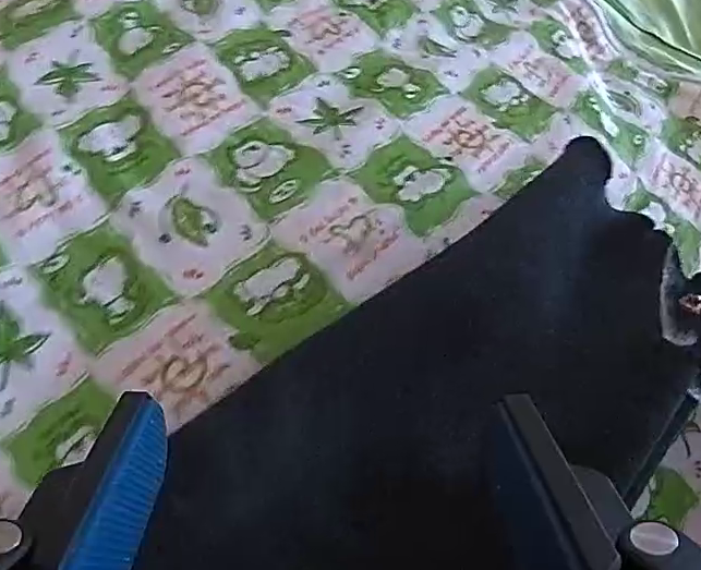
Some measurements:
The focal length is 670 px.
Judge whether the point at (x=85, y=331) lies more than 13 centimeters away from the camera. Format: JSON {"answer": true}
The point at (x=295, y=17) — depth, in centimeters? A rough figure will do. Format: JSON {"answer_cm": 32}
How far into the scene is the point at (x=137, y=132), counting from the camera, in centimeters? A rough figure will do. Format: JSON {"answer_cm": 26}
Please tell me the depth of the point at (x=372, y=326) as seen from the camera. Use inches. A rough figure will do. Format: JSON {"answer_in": 8}
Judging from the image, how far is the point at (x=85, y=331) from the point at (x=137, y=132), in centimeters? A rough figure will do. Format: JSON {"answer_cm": 9}
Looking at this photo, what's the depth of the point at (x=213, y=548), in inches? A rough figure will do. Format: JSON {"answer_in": 6}
